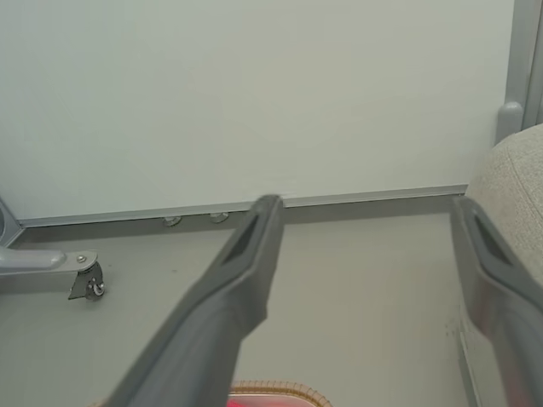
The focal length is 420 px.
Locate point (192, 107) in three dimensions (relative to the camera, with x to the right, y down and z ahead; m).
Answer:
(-0.130, -0.163, 0.745)

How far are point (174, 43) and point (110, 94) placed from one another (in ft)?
0.50

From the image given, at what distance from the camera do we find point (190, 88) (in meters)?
0.72

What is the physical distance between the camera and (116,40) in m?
0.70

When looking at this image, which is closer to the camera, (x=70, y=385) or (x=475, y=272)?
(x=475, y=272)

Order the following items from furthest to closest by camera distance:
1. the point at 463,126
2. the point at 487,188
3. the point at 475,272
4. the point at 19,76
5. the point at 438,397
the point at 19,76 > the point at 463,126 > the point at 438,397 > the point at 487,188 > the point at 475,272

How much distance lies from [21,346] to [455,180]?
0.83 m

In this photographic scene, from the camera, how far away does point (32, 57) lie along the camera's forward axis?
0.75m

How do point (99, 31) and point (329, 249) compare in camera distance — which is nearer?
point (99, 31)

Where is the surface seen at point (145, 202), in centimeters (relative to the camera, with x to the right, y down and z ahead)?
(-24.5, -0.3, 89.2)

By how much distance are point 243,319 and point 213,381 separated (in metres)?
0.02

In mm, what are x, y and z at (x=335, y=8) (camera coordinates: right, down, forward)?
(93, -286, 605)

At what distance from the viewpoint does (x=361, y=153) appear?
28.79 inches

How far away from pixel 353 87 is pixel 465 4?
0.20 metres

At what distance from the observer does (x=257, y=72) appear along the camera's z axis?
0.69 m

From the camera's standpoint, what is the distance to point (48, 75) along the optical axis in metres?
0.76

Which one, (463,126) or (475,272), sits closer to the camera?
(475,272)

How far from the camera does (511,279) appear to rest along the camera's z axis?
7.3cm

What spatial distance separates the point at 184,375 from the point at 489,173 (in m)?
0.39

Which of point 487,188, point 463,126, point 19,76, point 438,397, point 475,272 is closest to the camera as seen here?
point 475,272

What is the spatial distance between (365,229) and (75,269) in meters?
0.55

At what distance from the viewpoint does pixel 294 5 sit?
615 millimetres

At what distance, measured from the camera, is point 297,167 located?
0.78m
